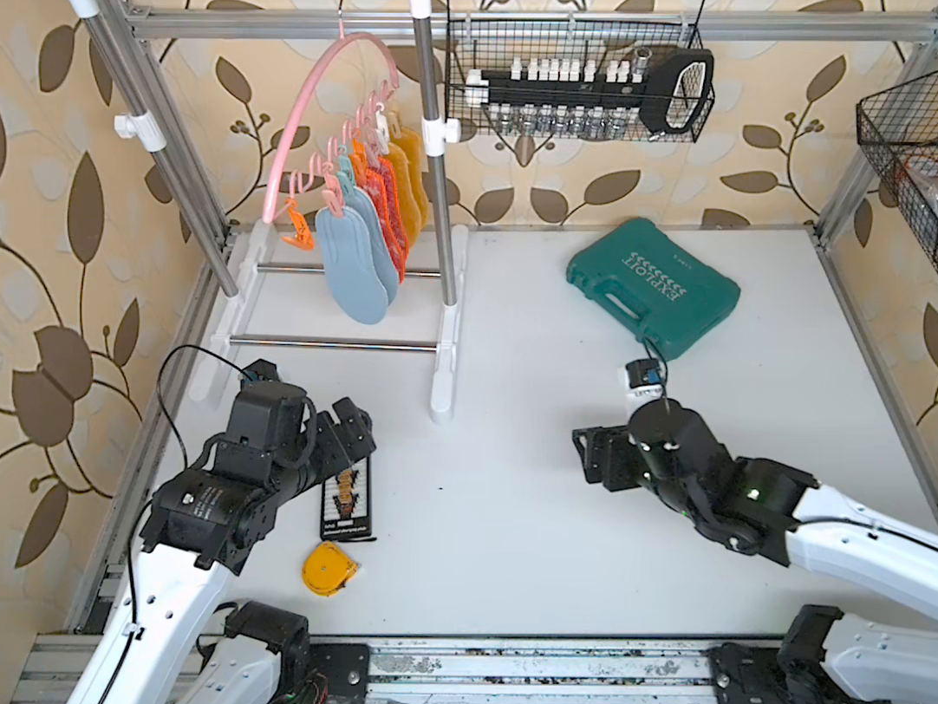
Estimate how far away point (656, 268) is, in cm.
109.3
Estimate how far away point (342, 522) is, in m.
0.867
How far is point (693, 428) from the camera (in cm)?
58.9
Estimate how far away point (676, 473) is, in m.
0.609
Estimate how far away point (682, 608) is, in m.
0.823
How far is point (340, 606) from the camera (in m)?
0.830
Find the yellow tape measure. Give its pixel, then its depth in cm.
(326, 570), 82.4 cm
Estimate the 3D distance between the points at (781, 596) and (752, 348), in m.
0.384
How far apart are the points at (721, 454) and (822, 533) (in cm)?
10.9
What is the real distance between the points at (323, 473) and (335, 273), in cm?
28.3
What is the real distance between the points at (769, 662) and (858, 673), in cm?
17.1
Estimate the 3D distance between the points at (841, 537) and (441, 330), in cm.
65.2
